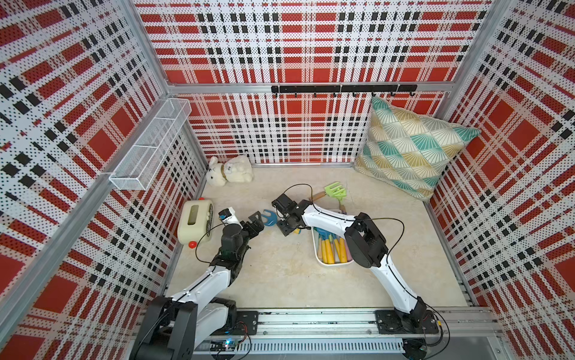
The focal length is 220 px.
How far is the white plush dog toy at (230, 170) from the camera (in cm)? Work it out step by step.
Opposite edges: (229, 157), (230, 182)
Real size ~ 12.6 cm
Size in the image = sqrt((230 - 229)**2 + (182 - 157)**2) = 25 px
Depth = focal length * real size / size in the image = 220 * 12.6 / 25 = 110.9 cm
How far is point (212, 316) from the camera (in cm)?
57.7
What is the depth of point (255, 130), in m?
1.122
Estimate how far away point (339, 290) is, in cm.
82.5
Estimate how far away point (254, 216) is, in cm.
79.7
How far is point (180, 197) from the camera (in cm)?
104.2
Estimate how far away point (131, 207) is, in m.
0.735
